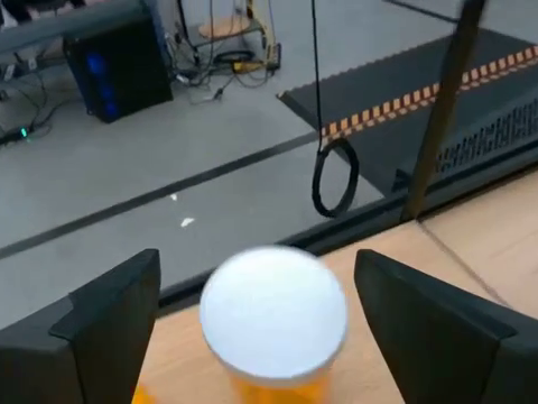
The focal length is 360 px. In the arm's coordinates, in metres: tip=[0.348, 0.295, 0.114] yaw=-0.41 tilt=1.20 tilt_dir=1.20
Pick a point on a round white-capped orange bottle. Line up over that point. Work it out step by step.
Round white-capped orange bottle: pixel (272, 320)
Where the gripper would land: (257, 282)
Gap right in the image ≈ 0.004 m
Gap up in the image ≈ -0.012 m
Image right, in the arm's axes = (cos(yaw), sin(yaw)) = (cos(-0.41), sin(-0.41)) = (0.917, -0.399)
Image up, in the arm's axes = (-sin(yaw), cos(yaw)) = (0.399, 0.917)
Move = gap right × image right + gap up × image up = 0.004 × (0.917, -0.399) + (-0.012) × (0.399, 0.917) = (-0.001, -0.013) m
Goal = tip + move = (0.348, 0.295) + (-0.001, -0.013) = (0.347, 0.282) m
Distance to move = √((-0.001)² + (-0.013)²) = 0.013 m
Lined up to begin with (within 0.02 m)? 0.013 < 0.02, so yes
